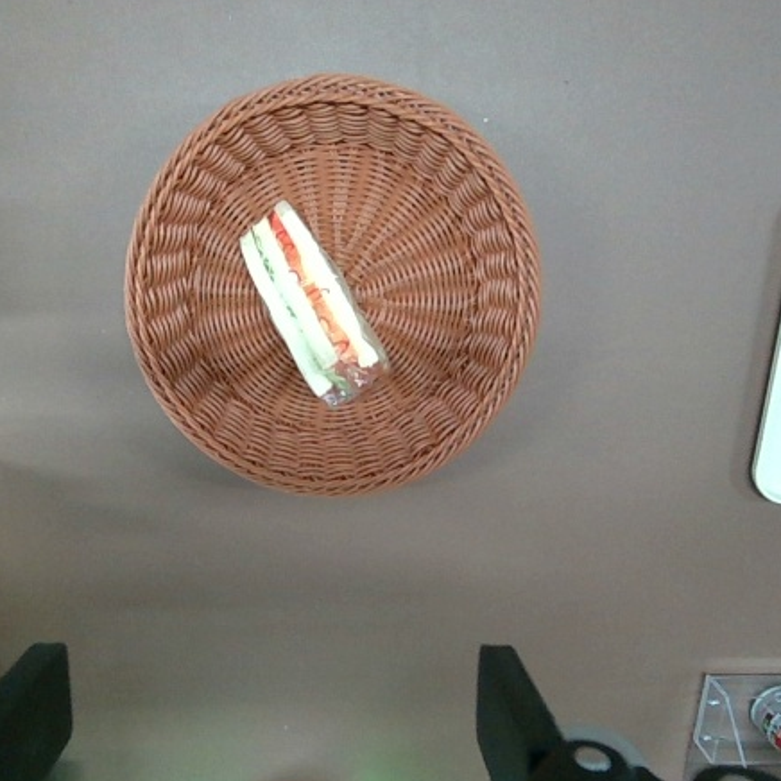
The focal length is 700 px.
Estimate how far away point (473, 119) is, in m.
0.506
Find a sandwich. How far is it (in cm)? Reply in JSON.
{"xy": [308, 301], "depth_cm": 45.1}
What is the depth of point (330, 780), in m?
0.691
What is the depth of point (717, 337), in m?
0.558
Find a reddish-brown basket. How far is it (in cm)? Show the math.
Position in the image: (472, 172)
Endpoints: (332, 76), (332, 495)
Size in pixels = 495 - 76 = 419 px
Physical size: about 29.2 cm
Depth = focal length * physical size / size in pixels = 700 * 29.2 / 419 = 48.8 cm
